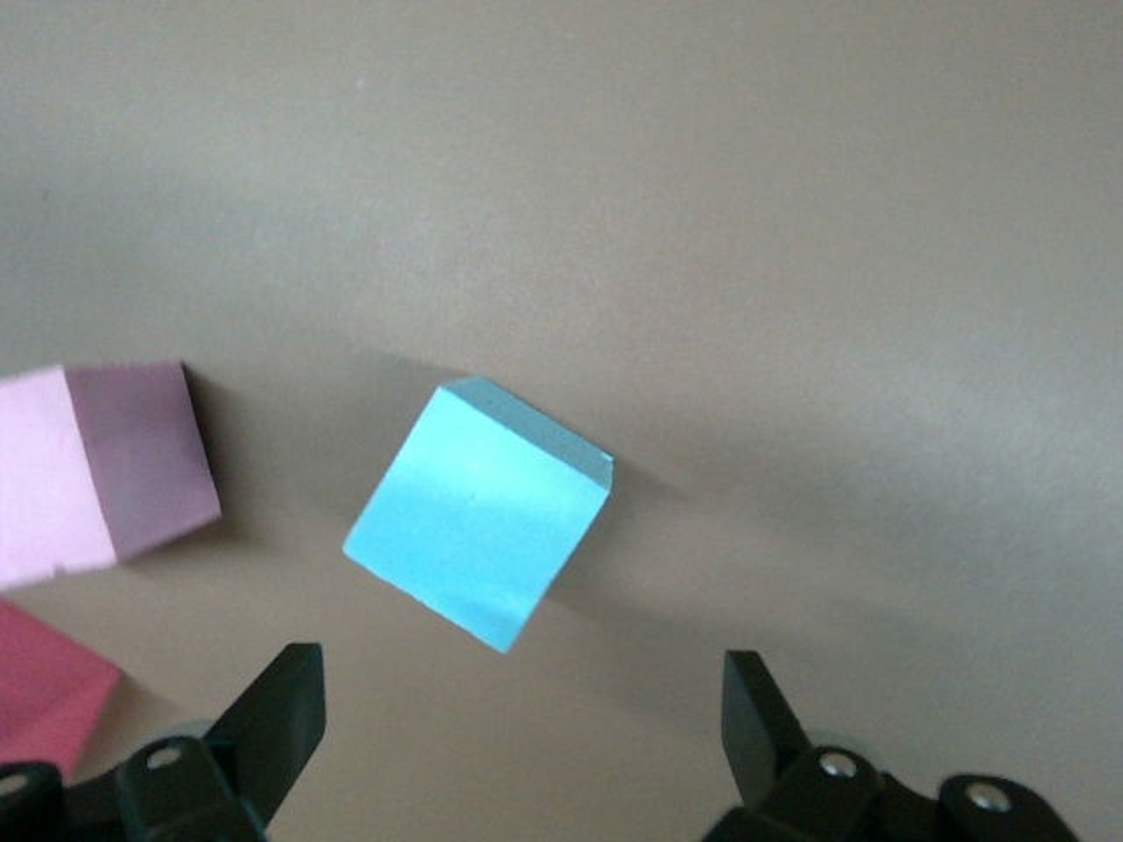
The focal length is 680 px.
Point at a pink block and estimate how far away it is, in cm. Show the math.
Location: (88, 467)
Opposite edges: (68, 369), (114, 564)
Size in pixels = √((114 - 68)² + (564 - 369)²) = 200 px
Real size ≈ 6.2 cm
Distance = focal length × real size / size in pixels = 680 × 6.2 / 200 = 21.1 cm
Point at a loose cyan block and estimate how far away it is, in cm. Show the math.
Location: (478, 514)
Opposite edges: (396, 455), (566, 561)
Size in pixels = √((566 - 396)² + (561 - 455)²) = 200 px
Real size ≈ 5.9 cm
Distance = focal length × real size / size in pixels = 680 × 5.9 / 200 = 20.1 cm
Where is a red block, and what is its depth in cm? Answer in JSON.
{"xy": [46, 685], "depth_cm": 25.8}
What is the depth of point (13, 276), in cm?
26.4
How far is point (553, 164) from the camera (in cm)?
24.5
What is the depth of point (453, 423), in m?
0.20
